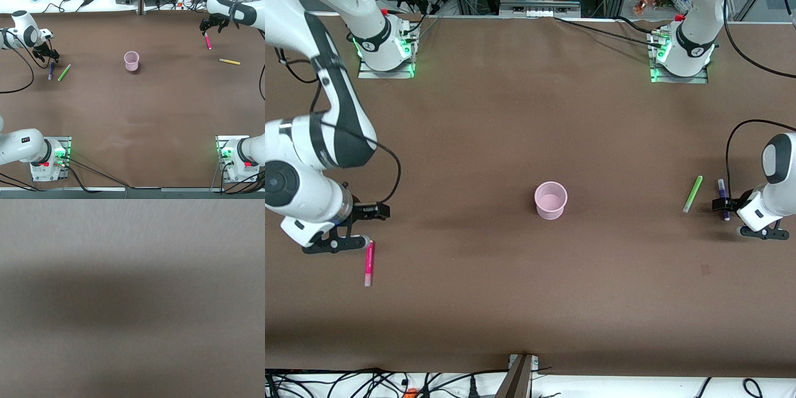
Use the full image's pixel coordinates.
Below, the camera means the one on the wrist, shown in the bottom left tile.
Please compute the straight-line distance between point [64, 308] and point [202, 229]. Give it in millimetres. Approx. 67 millimetres.
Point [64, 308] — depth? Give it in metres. Approx. 0.170 metres.
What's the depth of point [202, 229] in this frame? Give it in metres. Approx. 0.168 metres.
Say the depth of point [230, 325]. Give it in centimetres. Approx. 17.5 centimetres.
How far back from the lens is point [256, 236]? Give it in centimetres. Approx. 16.9 centimetres.
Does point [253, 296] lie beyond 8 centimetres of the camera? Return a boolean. True
